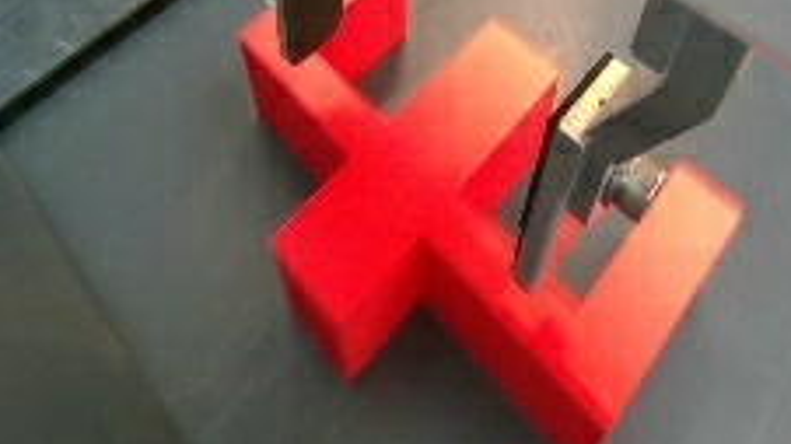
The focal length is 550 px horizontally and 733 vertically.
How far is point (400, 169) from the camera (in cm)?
16.8
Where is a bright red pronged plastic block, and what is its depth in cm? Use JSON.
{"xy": [400, 222], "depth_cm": 16.0}
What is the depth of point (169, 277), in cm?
19.1
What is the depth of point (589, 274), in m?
0.184
